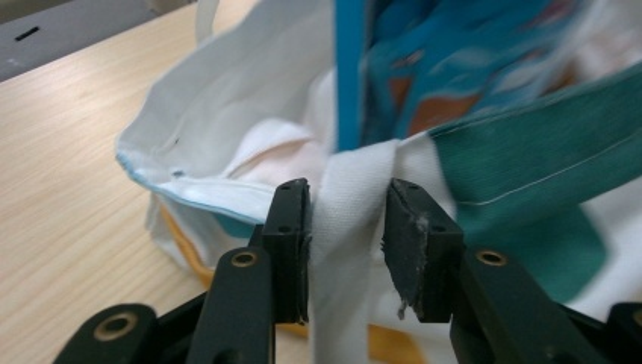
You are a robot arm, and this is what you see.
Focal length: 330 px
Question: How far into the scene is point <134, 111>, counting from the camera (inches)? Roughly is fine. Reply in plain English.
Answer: Its depth is about 11 inches.

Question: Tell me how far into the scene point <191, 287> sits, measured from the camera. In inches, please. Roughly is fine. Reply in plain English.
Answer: About 7 inches from the camera.

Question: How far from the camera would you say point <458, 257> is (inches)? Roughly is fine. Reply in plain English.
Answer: About 3 inches from the camera.

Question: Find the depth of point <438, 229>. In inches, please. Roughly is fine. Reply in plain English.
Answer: Roughly 3 inches from the viewpoint.

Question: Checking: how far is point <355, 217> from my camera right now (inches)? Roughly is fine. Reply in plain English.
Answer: Its depth is about 4 inches.

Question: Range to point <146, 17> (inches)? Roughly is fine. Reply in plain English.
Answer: Roughly 79 inches from the viewpoint.

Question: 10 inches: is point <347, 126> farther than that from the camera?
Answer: no

